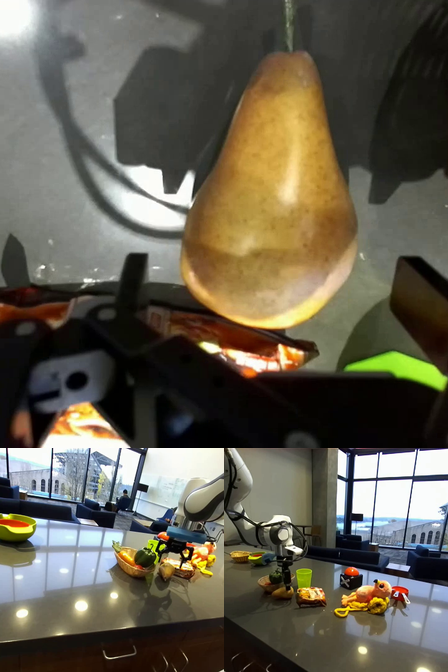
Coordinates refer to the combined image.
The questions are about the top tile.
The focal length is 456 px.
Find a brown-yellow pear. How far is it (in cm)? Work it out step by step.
Location: (273, 186)
Edge pixels: (232, 320), (327, 118)
Size in pixels = √((327 - 232)² + (320 - 118)²) = 223 px
Physical size ≈ 8.3 cm
Depth = focal length · physical size / size in pixels = 456 · 8.3 / 223 = 17.0 cm
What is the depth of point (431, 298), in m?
0.137
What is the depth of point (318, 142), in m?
0.161
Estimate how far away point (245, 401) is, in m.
0.078
